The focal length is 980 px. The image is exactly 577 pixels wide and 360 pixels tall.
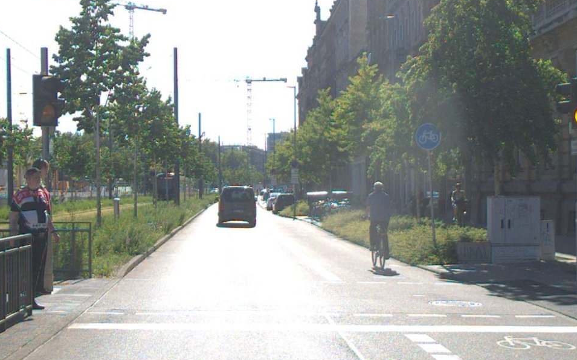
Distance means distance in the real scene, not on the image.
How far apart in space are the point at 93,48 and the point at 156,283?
870 cm

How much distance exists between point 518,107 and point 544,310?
33.1 feet

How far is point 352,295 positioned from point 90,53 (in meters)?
11.4

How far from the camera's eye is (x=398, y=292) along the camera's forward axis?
15371 millimetres

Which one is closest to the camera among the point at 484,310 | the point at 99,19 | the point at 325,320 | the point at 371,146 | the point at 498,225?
the point at 325,320

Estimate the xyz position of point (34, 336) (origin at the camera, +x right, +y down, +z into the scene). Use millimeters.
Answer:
(-2683, 1578, 10201)

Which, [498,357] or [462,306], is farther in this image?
[462,306]

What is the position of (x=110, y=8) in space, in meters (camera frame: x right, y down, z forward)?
(-4.43, -4.09, 24.23)

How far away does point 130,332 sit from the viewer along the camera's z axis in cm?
1064

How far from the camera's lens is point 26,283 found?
1155cm

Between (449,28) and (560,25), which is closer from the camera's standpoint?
(449,28)

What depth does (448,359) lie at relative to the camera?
9193 millimetres

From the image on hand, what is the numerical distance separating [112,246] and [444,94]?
8.71 metres

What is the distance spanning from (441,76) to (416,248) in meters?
4.52

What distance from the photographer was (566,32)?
31.0 m

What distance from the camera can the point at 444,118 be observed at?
23.2 m

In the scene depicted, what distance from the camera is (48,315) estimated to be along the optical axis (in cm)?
1184

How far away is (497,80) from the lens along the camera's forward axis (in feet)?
75.1

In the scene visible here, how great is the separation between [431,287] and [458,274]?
8.44ft

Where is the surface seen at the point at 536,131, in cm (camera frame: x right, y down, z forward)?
(607, -113, 2412)

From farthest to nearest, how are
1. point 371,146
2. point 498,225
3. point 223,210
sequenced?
point 223,210 > point 371,146 > point 498,225

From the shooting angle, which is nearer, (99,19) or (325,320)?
(325,320)

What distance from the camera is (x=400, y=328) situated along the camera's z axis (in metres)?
11.2
